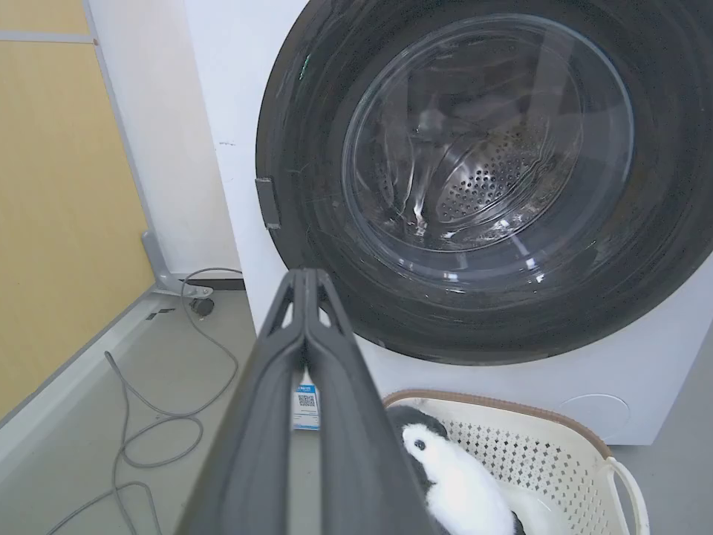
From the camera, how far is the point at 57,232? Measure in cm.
76.2 cm
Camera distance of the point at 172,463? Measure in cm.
66.1 cm
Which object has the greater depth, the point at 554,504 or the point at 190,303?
the point at 190,303
